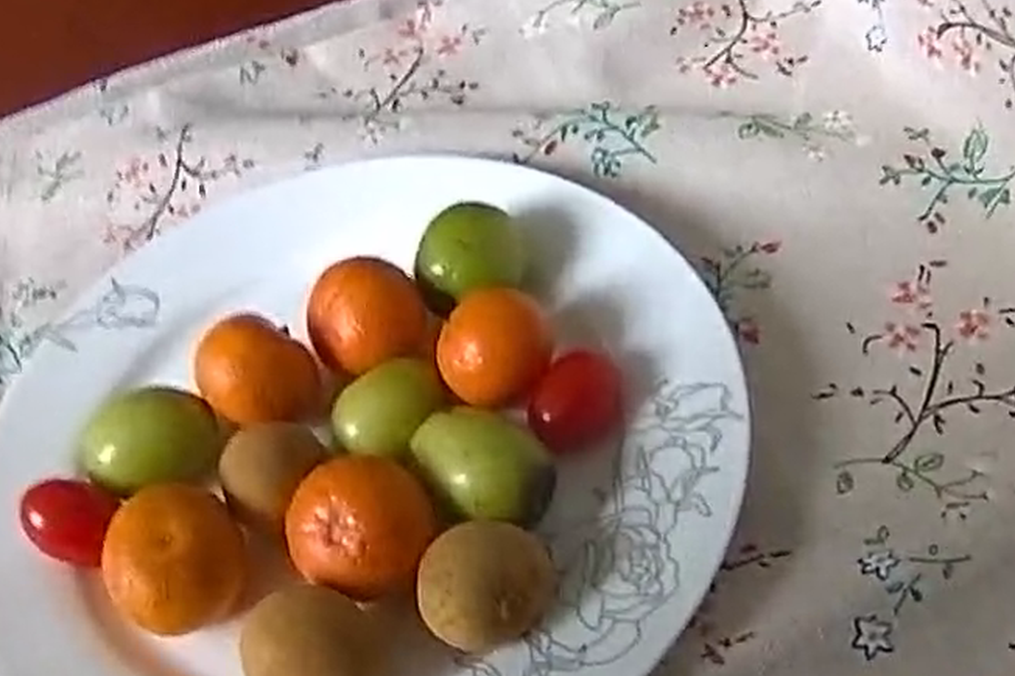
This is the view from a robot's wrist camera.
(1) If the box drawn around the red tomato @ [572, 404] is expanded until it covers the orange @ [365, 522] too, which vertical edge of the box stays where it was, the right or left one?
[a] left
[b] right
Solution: b
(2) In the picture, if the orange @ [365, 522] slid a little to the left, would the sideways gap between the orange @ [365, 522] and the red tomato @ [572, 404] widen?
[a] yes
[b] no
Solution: a
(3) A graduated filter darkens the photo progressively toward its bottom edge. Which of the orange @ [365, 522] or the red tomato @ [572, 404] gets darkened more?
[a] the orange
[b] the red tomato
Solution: a
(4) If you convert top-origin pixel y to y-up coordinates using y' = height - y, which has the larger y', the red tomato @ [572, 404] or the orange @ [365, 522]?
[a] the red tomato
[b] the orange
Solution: a
